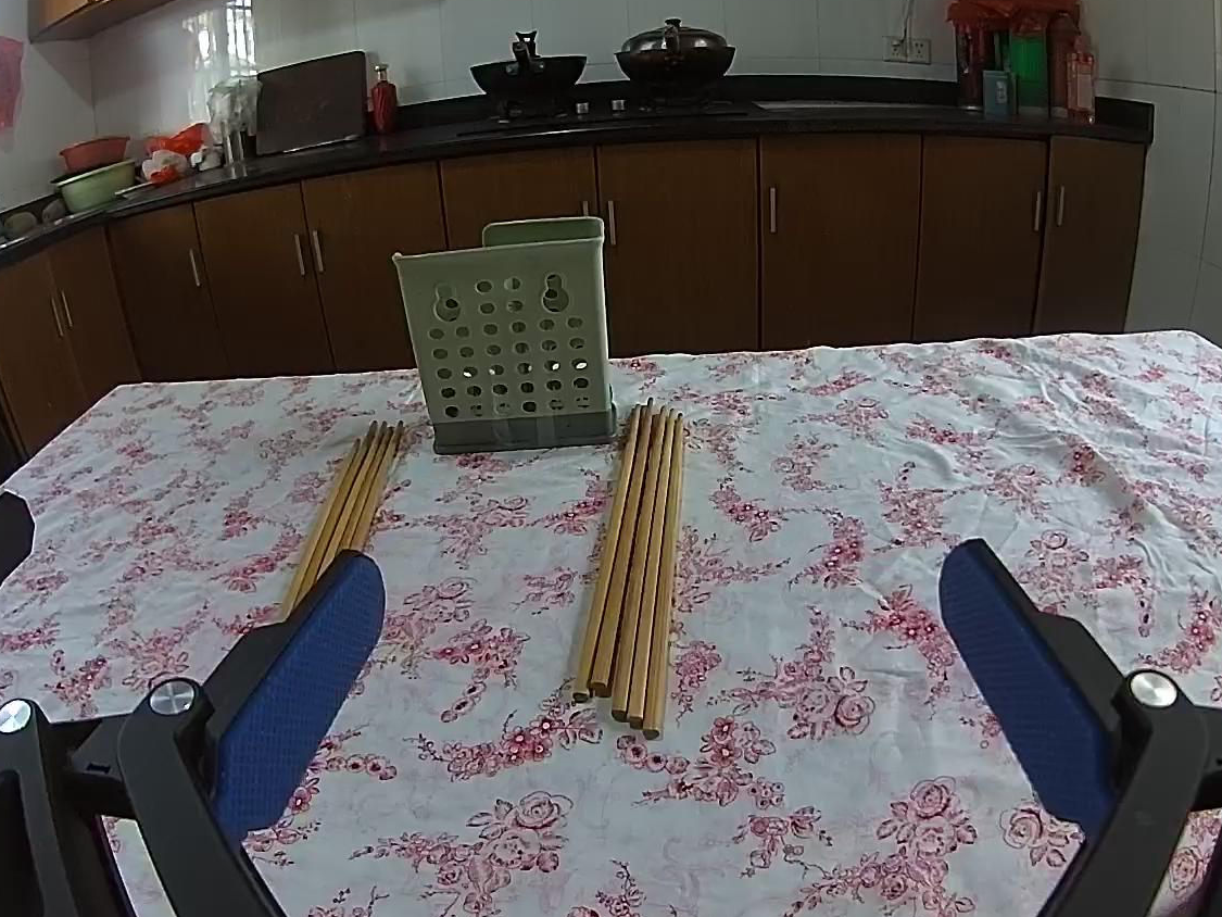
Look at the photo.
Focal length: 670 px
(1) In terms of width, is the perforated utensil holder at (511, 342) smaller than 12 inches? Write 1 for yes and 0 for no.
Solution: 1
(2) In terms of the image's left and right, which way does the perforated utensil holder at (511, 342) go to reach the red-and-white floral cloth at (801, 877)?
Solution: right
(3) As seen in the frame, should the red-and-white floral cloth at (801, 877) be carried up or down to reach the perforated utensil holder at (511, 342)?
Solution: up
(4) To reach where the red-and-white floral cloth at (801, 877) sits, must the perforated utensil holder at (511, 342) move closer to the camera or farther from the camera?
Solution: closer
